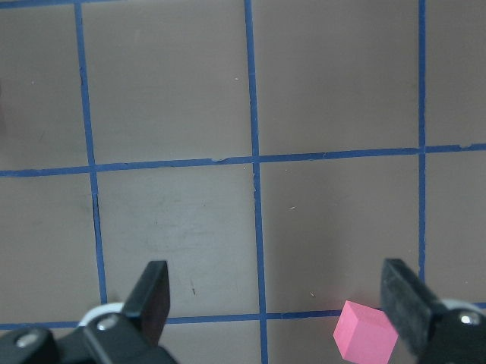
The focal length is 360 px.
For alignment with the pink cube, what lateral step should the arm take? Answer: The side offset from the fingertips to the pink cube works out to 13.4 centimetres to the right.
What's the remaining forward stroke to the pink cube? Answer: Along the tool axis, the pink cube sits beyond the tool tip by 26.4 centimetres.
